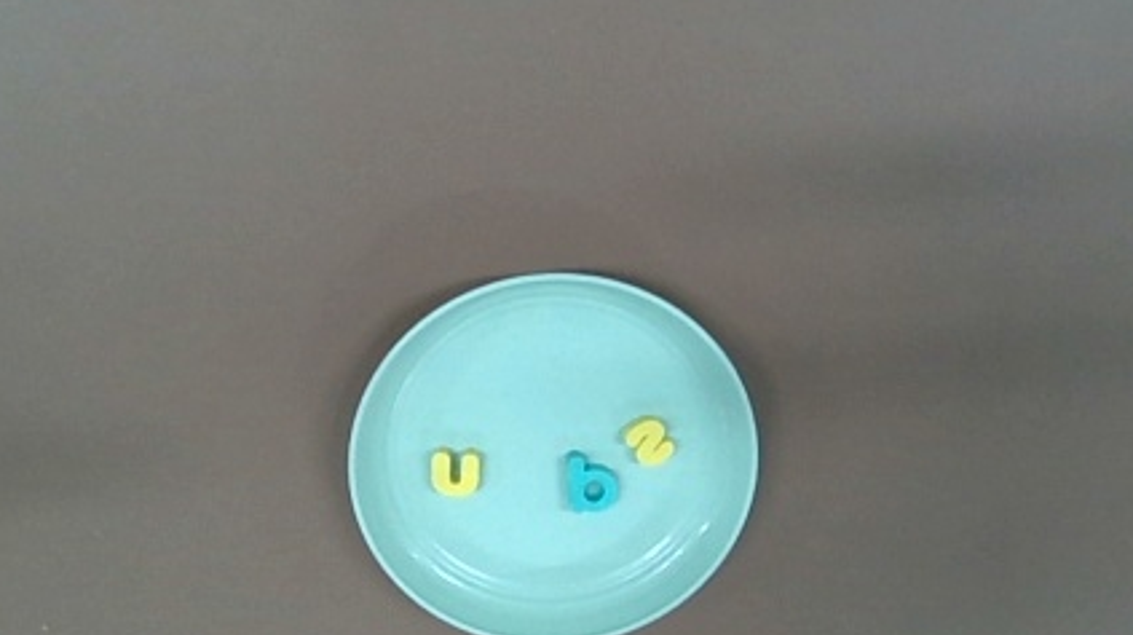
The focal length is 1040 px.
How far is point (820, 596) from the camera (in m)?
0.56
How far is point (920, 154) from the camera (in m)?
0.48
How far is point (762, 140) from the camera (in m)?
0.47
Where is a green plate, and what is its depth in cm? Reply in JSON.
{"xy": [480, 363], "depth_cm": 50.2}
